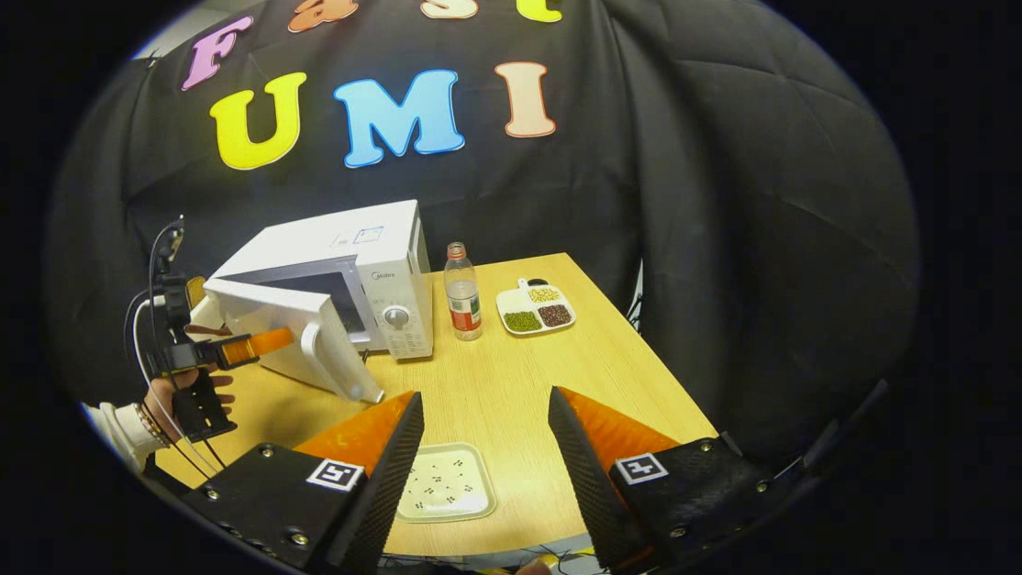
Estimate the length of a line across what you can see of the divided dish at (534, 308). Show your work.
Actual span: about 15.2 cm
Edge pixels: (499, 313), (566, 298)
Span in pixels = sqrt((566 - 499)^2 + (313 - 298)^2) = 69 px
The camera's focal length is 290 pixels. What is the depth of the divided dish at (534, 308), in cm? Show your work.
Distance from the camera = focal length * actual span / span in pixels = 290 * 15.2 / 69 = 63.9 cm
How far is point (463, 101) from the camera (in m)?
0.653
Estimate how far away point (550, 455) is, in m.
0.332
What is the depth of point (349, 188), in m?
0.687
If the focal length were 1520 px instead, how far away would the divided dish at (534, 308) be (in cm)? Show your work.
Distance from the camera = focal length * actual span / span in pixels = 1520 * 15.2 / 69 = 334.8 cm
